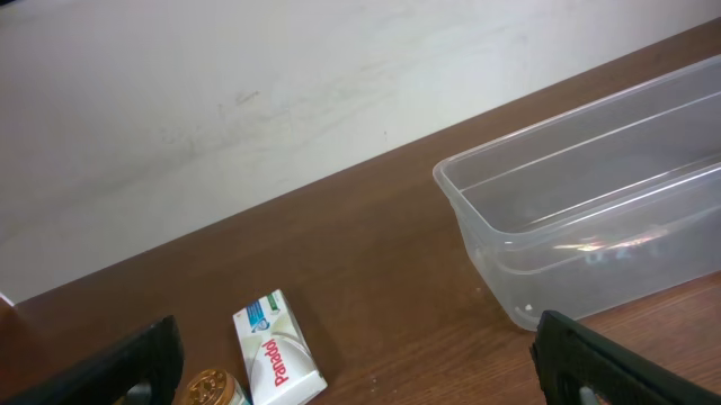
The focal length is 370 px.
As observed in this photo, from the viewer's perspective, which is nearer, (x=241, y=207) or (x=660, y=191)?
(x=660, y=191)

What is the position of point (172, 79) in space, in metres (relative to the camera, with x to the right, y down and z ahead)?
(-0.279, -0.184, 0.536)

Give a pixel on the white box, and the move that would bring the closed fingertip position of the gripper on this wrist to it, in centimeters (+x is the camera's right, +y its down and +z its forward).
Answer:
(278, 349), offset (-6.6, 8.4, 19.9)

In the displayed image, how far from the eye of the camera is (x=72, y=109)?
1.740 feet

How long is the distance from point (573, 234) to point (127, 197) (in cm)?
63.9

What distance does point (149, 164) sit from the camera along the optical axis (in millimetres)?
581

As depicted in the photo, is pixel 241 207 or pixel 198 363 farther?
pixel 241 207

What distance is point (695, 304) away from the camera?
24.5 centimetres

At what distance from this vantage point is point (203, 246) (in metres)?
0.570

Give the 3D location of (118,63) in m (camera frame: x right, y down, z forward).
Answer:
(-0.346, -0.200, 0.516)

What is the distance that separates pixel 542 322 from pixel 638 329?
0.701ft

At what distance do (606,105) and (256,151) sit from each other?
18.97 inches

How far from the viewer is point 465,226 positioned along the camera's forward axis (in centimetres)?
27.5

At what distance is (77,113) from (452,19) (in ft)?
1.911

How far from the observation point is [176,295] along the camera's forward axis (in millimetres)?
479

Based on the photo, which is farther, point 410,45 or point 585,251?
point 410,45

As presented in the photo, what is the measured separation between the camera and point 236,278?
0.463 meters

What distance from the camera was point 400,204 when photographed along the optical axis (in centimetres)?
47.9
